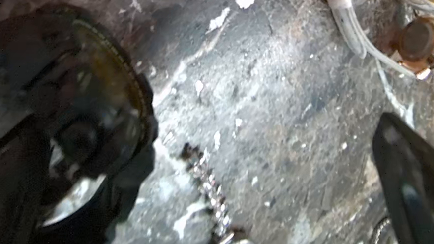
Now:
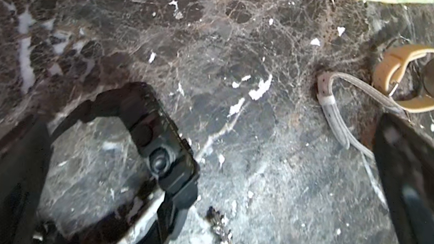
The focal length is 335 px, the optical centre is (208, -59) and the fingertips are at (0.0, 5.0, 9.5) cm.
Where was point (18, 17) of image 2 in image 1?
out of view
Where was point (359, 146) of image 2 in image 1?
[375, 51]
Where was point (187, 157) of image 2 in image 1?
[132, 120]
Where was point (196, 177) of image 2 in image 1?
[150, 140]
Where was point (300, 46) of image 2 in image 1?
out of view
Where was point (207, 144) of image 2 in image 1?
[178, 71]
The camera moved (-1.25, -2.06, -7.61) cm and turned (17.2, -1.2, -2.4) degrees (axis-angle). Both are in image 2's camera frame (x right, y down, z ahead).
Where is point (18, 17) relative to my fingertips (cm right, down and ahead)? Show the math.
Match in image 1: out of view, so can't triangulate
Depth by eye ≈ 18.1 cm
Right of the camera ≈ -10.3 cm
Down from the camera ≈ 3.9 cm
Offset = (right, down, depth) − fingertips = (-10.3, 3.9, 18.1) − (0.0, 5.0, 9.5) = (-10.3, -1.1, 8.6) cm
If I closed now, would that point be between the fingertips? no
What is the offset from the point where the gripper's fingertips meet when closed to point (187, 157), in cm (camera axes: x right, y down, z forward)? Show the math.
Match in image 1: (132, 120)
Lens distortion: small
Without the rotation = (132, 120) rotated by (-17.2, 1.2, 2.4) degrees = (110, 273)
Shift in y = 273 − 157 = 116 px
Pixels from centre = 273 − (-59) = 332 px
Depth = (focal length × move down − pixels from centre × move ahead) ÷ shift = (335 × (-2.06) − 332 × (-7.61)) ÷ 116 = (-690.1 − (-2526.52)) ÷ 116 = 1836.42 ÷ 116 = 15.8 cm
Right of the camera ≈ -1.0 cm
Down from the camera ≈ 9.6 cm
Offset = (right, down, depth) − fingertips = (-1.0, 9.6, 15.8) − (0.0, 5.0, 9.5) = (-1.0, 4.6, 6.3) cm
If I closed now, would that point be between the fingertips? no
